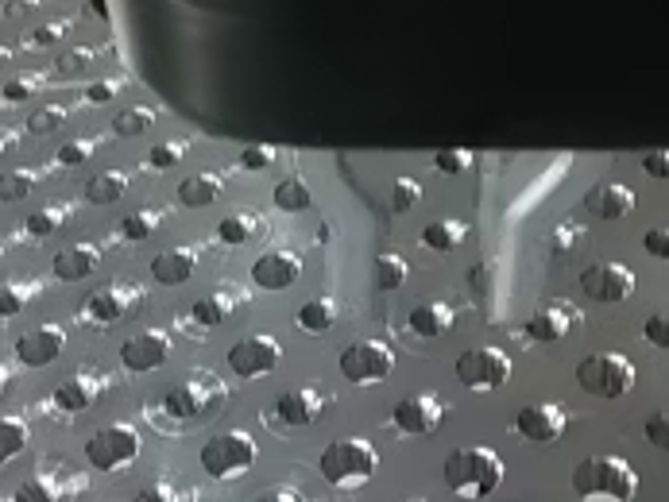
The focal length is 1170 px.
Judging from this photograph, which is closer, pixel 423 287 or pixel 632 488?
pixel 632 488

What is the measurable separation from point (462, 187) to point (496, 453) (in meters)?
0.061

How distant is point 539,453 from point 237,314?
61 millimetres

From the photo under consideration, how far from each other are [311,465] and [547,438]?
3.9cm

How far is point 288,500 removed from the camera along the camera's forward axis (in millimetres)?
187

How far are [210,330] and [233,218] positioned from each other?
2.8cm

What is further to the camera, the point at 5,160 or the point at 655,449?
the point at 5,160

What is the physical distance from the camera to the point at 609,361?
196 millimetres

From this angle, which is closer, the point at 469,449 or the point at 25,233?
the point at 469,449

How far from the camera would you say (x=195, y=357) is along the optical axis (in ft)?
0.682

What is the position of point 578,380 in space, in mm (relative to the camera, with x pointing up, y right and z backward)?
(-22, 41, -195)

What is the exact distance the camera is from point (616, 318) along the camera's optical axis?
0.658 ft

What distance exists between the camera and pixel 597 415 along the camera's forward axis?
0.189 m

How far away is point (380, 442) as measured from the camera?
0.191m

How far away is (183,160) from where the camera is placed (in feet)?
0.796

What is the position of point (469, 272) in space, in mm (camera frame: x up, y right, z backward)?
(-4, 25, -212)

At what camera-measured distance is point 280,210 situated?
230 millimetres

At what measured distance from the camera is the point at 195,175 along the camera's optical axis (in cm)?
23.9

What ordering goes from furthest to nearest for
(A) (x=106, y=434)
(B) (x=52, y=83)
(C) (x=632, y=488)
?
(B) (x=52, y=83) → (A) (x=106, y=434) → (C) (x=632, y=488)

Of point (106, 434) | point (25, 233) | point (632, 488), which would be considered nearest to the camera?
point (632, 488)

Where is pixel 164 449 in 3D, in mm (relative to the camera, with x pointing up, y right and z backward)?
(-33, -28, -196)

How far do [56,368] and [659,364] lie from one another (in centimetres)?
10.5

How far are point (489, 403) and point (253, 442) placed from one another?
0.039 m
